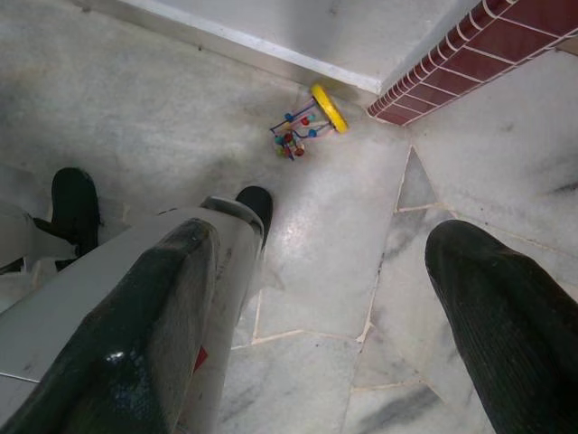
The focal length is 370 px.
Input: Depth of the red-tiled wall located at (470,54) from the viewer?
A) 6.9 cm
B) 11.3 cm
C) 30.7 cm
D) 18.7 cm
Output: C
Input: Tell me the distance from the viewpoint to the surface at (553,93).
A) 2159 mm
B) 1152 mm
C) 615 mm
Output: C
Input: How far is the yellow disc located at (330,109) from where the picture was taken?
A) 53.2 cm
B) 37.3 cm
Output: A
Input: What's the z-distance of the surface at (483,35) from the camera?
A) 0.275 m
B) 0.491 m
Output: A
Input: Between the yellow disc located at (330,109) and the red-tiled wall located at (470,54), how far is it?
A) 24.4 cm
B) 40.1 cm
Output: A
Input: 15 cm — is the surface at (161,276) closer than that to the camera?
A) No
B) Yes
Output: B
